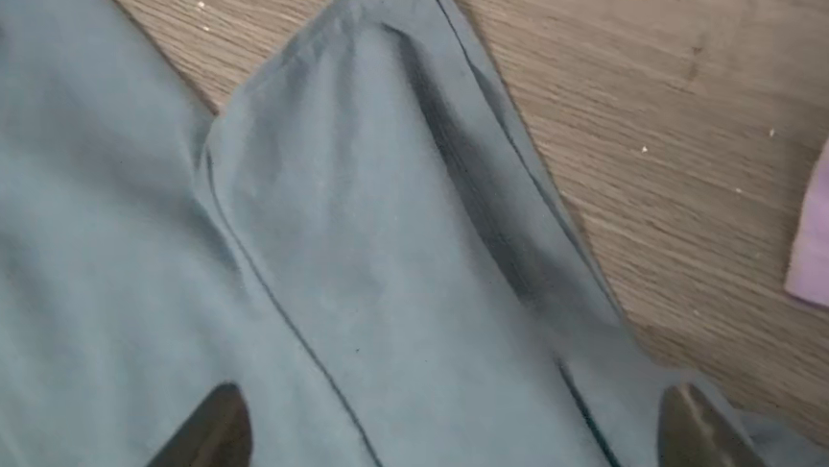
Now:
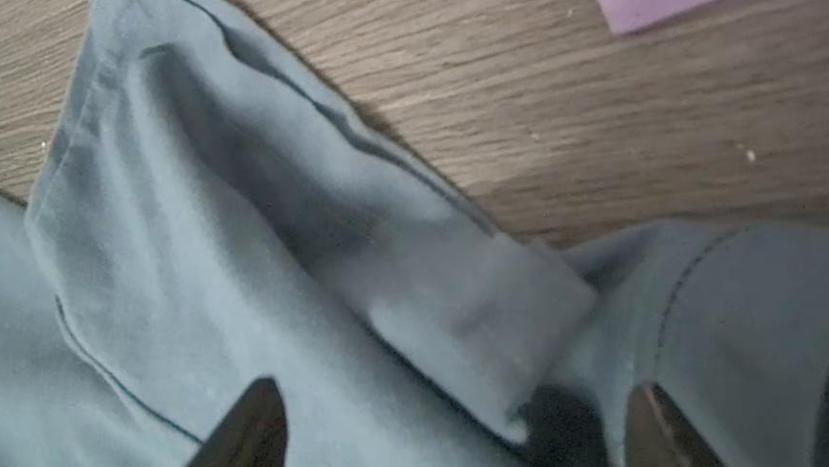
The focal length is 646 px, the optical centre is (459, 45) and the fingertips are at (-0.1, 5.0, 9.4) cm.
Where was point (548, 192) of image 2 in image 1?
[689, 353]
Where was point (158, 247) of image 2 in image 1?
[337, 184]
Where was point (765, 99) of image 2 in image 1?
out of view
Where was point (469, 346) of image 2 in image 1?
[647, 430]
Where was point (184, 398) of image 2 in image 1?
[317, 316]
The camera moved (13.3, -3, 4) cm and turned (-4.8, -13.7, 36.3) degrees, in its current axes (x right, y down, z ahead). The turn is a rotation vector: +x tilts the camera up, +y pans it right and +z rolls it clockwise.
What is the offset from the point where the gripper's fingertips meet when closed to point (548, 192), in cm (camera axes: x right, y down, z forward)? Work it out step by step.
Same point in image 1: (689, 353)
Lens distortion: small
Without the rotation = (689, 353) rotated by (4.8, 13.7, -36.3) degrees = (1012, 65)
Parallax in x = 1012 - 548 = 464 px
Pixels from centre = 1012 - 459 = 553 px
Depth = (focal length * move right - pixels from centre * move ahead) / parallax = (646 * 13.3 - 553 * 4) / 464 = (8591.8 - 2212) / 464 = 6379.8 / 464 = 13.7 cm
Right of the camera ≈ 1.9 cm
Down from the camera ≈ 2.9 cm
Offset = (right, down, depth) - fingertips = (1.9, 2.9, 13.7) - (-0.1, 5.0, 9.4) = (2.0, -2.1, 4.3) cm
Would closing now pinch that exact spot? no
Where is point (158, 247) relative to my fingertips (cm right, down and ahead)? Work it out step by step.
Same point in image 1: (337, 184)
Lens distortion: small
Without the rotation = (337, 184) rotated by (4.8, 13.7, -36.3) degrees = (571, 128)
Parallax in x = 571 - 158 = 413 px
Pixels from centre = 571 - 459 = 112 px
Depth = (focal length * move right - pixels from centre * move ahead) / parallax = (646 * 13.3 - 112 * 4) / 413 = (8591.8 - 448) / 413 = 8143.8 / 413 = 19.7 cm
Right of the camera ≈ -9.1 cm
Down from the camera ≈ 5.7 cm
Offset = (right, down, depth) - fingertips = (-9.1, 5.7, 19.7) - (-0.1, 5.0, 9.4) = (-9.0, 0.7, 10.3) cm
Would closing now pinch that exact spot? no
